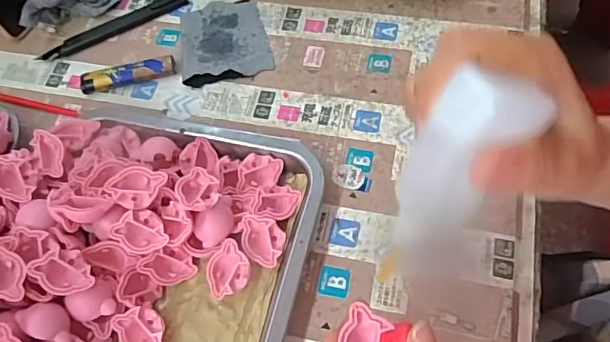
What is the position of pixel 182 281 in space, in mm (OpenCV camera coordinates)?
(-83, 75, 350)

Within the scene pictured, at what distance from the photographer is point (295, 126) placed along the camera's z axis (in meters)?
0.41

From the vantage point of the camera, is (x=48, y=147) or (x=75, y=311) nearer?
(x=75, y=311)

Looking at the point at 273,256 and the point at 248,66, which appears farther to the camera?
the point at 248,66

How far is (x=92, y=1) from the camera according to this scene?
0.48 metres

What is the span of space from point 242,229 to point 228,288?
0.135 feet

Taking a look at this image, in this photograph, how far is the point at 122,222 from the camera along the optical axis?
1.102 feet

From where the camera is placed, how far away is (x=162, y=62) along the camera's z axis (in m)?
0.44

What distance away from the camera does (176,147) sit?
39.1cm

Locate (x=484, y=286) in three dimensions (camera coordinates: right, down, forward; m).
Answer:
(0.116, 0.075, 0.340)

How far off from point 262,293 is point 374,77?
0.20 metres

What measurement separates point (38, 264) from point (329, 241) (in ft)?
0.61

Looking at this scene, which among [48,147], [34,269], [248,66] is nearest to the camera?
[34,269]

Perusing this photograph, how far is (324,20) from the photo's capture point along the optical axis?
46.5 centimetres

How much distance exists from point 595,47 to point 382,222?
1167 mm

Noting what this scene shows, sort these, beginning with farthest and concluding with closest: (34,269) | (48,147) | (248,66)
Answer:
(248,66), (48,147), (34,269)

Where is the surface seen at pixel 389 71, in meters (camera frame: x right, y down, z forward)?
(0.070, -0.083, 0.433)

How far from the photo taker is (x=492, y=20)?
0.45 metres

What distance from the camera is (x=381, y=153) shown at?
0.39 meters

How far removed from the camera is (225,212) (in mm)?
352

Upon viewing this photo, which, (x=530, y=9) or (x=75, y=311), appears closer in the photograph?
(x=75, y=311)

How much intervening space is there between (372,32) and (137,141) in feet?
0.72

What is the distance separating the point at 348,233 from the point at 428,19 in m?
0.21
